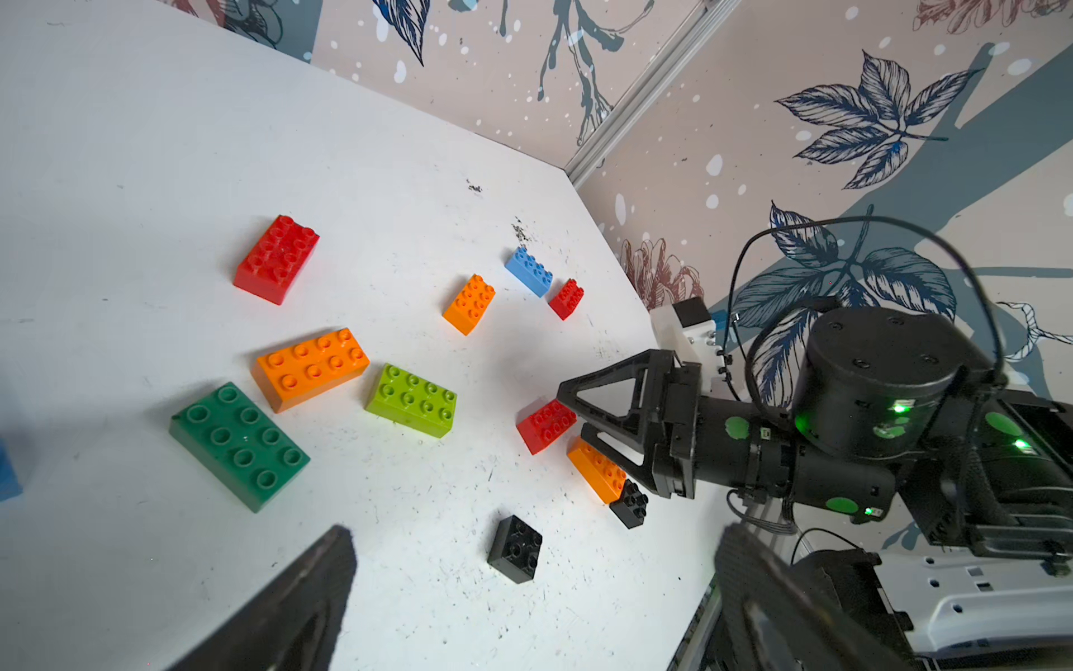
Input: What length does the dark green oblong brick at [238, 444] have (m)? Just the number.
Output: 0.062
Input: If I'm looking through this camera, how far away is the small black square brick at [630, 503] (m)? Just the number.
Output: 0.385
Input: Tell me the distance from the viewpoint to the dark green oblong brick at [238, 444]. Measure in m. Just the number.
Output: 0.207
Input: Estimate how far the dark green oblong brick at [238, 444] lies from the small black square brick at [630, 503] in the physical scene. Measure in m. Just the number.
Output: 0.334
